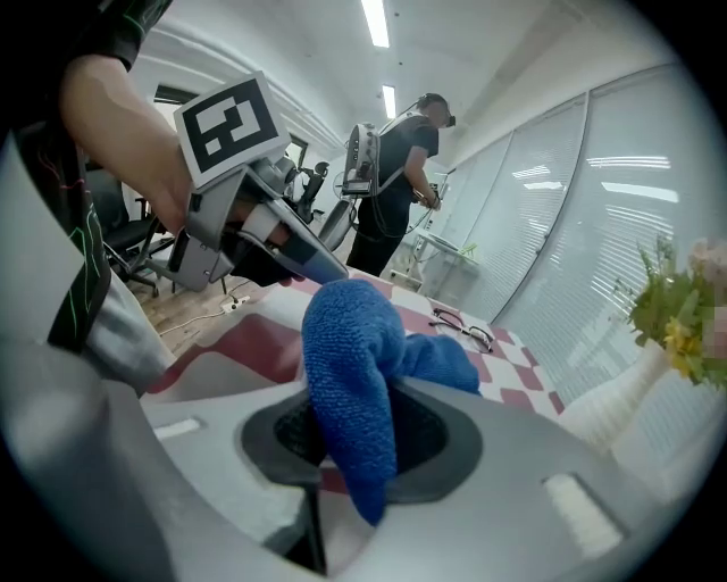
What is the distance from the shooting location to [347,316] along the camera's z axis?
8.1 cm

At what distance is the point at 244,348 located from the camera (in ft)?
0.45

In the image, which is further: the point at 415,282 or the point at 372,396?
the point at 415,282

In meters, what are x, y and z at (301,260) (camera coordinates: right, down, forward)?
(-0.055, -0.025, 0.142)

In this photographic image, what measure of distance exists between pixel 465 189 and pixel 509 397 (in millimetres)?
2920

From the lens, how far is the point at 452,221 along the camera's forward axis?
7.661 feet

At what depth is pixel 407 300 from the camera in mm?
335

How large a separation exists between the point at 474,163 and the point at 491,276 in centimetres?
222.2

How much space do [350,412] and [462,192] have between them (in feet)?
10.12

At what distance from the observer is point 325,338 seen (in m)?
0.08

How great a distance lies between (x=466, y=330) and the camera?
0.988 feet

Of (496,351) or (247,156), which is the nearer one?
(247,156)

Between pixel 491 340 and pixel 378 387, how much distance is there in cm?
34.0

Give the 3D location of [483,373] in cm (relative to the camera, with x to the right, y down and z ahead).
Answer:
(18.4, 13.1, 22.0)

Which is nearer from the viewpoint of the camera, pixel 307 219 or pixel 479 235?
pixel 479 235

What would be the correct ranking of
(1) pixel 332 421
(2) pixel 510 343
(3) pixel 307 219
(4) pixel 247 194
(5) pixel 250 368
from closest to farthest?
(1) pixel 332 421 < (4) pixel 247 194 < (5) pixel 250 368 < (2) pixel 510 343 < (3) pixel 307 219

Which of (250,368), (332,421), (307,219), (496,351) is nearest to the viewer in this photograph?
(332,421)

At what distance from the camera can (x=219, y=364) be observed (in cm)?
11.4

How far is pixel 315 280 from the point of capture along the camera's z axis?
0.16 metres

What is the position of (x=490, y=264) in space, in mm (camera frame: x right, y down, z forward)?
(1005, -203, 1193)

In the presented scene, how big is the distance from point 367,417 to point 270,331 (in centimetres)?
14.3

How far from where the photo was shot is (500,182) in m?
1.28

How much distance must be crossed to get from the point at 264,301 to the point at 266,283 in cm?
4.4
